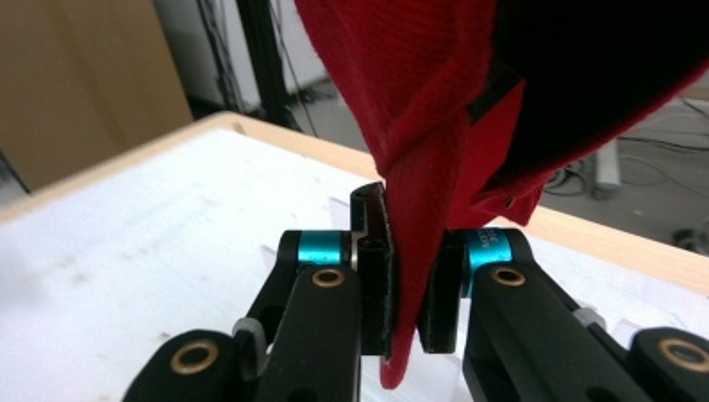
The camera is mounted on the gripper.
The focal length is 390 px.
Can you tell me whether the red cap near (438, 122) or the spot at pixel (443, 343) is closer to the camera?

The red cap near (438, 122) is nearer the lens.

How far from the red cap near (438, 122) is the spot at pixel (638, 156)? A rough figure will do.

Somewhere around 73 in.

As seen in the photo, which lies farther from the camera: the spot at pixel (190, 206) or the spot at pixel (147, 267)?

The spot at pixel (190, 206), it's more distant.

